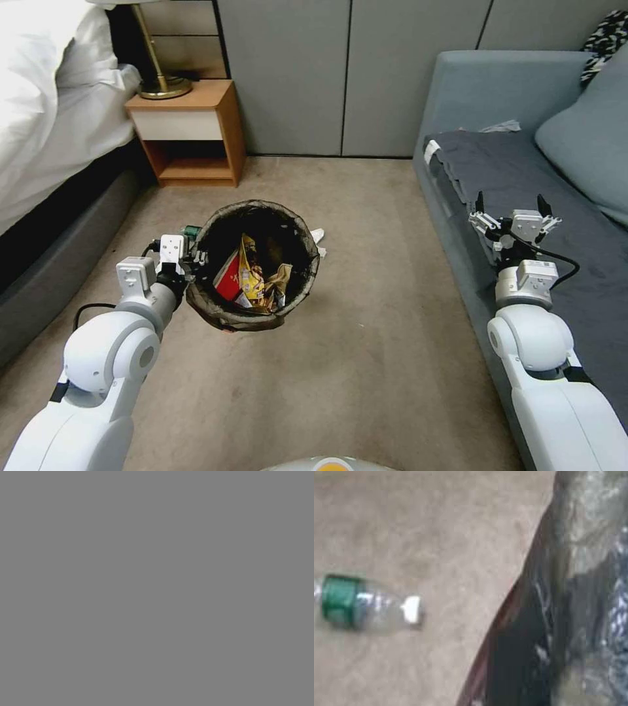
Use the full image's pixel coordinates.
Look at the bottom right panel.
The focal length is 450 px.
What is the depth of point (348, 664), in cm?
65.6
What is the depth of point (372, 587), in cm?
69.0
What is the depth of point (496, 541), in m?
0.804
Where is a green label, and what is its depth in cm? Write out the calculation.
Location: (340, 602)
Edges: (321, 598), (355, 603)
Span in the image = √((355 − 321)² + (603 − 598)²) = 34 px
Actual span ≈ 5.3 cm
Depth = focal length × actual span / span in the image = 450 × 5.3 / 34 = 70.1 cm
